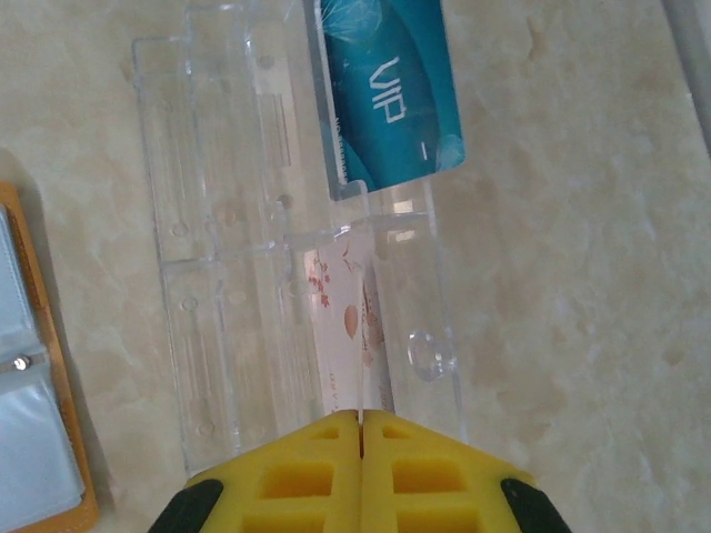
The point at (x=204, y=123) sits twenty-two centimetres from the camera.
The point at (x=139, y=473) appears at a camera distance of twenty centimetres.
Going straight from the point at (x=676, y=248) to the point at (x=41, y=132) covers thirty-eight centimetres.
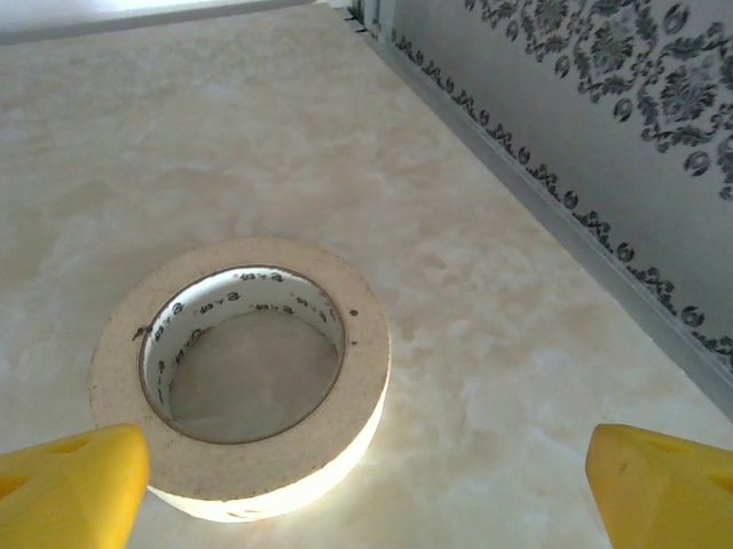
The point at (x=422, y=419) sits twenty centimetres from the camera.
The point at (x=363, y=93) appears at a camera distance of thirty-six centimetres.
Going straight from the point at (x=243, y=517) to the point at (x=422, y=419) covers eight centimetres.
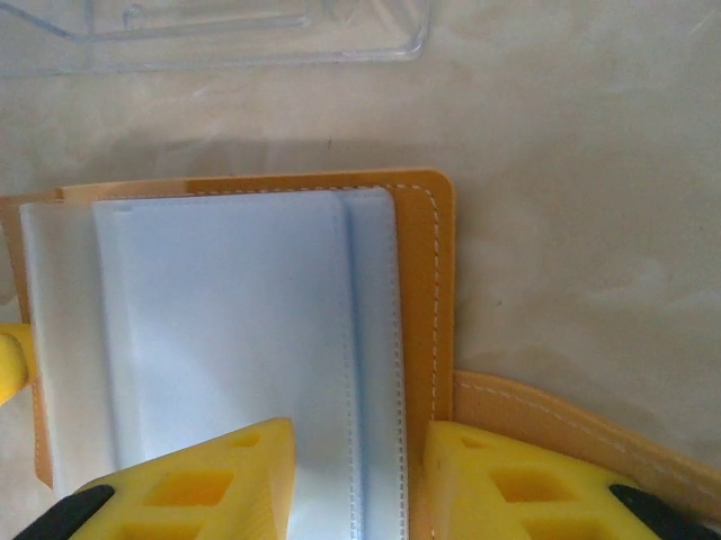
The point at (x=573, y=74) sits seven centimetres from the camera.
The point at (x=614, y=322) appears at a camera distance of eight centimetres.
Going straight from the point at (x=614, y=322) to the point at (x=573, y=74) covers four centimetres.
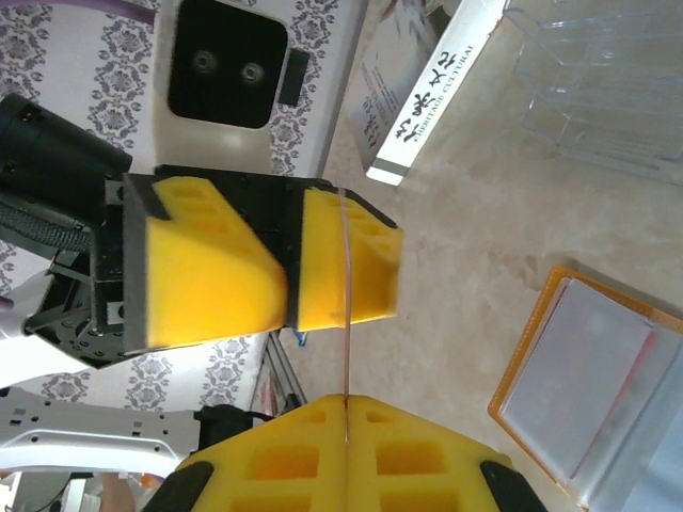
The point at (x=572, y=265) sits twenty-four centimetres from the camera.
The point at (x=616, y=129) appears at a camera distance of twenty-three centimetres.
Going straight from the point at (x=285, y=484) to the point at (x=296, y=68) covers fifteen centimetres.
